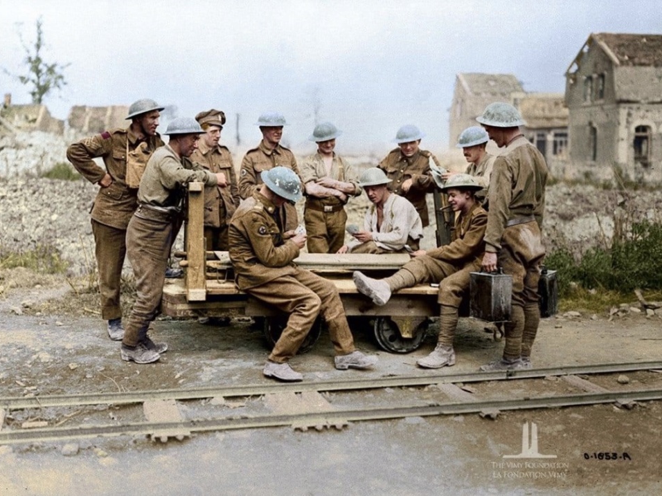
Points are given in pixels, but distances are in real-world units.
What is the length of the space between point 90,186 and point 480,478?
15792mm

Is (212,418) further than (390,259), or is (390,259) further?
(390,259)

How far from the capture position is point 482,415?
6029 mm

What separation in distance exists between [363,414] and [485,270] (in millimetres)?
2034

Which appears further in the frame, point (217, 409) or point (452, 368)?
point (452, 368)

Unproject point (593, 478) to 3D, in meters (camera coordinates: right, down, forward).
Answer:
(1.70, 1.50, 5.00)

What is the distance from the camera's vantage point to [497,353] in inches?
318

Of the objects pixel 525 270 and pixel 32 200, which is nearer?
pixel 525 270

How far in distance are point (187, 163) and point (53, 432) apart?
3349mm

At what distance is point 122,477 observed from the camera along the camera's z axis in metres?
4.81

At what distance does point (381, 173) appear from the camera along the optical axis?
819cm

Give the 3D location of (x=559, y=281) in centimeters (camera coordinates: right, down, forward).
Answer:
(319, 47, 1074)

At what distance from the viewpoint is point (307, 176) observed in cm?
887

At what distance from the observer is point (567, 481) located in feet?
16.3

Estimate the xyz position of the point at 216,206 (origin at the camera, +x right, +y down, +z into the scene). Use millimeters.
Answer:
(-1283, -465, 8611)

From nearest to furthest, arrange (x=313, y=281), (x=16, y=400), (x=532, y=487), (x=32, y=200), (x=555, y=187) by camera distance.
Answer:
(x=532, y=487) < (x=16, y=400) < (x=313, y=281) < (x=32, y=200) < (x=555, y=187)

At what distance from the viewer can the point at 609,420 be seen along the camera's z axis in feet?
20.0

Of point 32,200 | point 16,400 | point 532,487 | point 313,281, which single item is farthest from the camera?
point 32,200

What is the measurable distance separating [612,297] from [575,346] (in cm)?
237

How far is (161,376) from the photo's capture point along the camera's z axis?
276 inches

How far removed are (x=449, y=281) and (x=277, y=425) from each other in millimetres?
2564

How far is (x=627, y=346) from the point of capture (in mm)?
8484

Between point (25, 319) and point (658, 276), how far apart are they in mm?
8315
